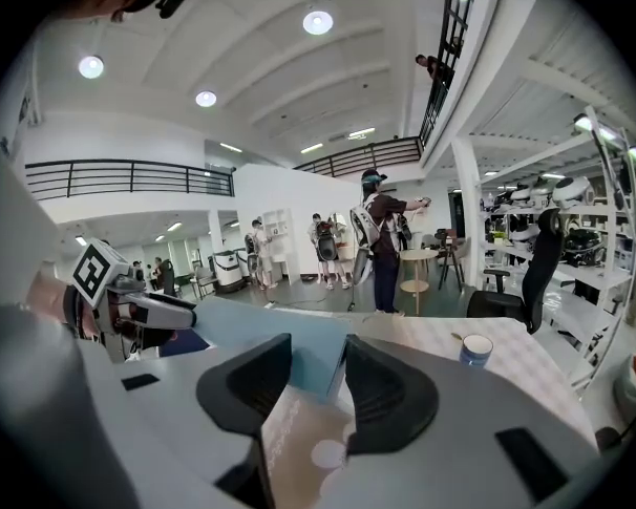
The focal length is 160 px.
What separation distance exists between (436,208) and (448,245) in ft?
4.369

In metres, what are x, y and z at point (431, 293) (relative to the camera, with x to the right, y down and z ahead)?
(1.736, 0.589, 2.072)

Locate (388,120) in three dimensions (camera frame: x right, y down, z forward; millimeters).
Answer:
(3104, -5961, 5438)

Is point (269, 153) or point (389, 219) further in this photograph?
point (269, 153)

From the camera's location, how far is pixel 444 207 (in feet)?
14.704

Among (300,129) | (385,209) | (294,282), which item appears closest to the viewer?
(385,209)

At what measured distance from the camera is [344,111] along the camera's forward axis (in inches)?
199.46

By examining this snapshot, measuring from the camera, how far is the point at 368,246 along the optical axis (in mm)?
1551

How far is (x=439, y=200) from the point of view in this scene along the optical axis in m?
4.507

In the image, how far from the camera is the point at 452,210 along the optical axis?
5491 millimetres

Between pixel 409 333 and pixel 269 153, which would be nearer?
pixel 409 333

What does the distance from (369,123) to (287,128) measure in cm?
366.7

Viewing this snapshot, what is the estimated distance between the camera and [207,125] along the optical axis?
3721 millimetres

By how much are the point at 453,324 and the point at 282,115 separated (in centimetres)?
747.1

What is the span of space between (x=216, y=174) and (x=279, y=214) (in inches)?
115.83

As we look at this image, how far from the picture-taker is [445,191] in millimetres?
4373

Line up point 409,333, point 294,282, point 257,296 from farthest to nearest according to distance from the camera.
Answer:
point 294,282, point 257,296, point 409,333

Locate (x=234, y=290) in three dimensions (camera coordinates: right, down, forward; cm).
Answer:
(-218.9, 93.1, 383.4)

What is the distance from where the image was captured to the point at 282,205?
13.127ft

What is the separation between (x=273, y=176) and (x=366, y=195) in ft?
10.724

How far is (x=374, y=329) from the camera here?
48.5cm

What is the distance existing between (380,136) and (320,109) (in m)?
3.456
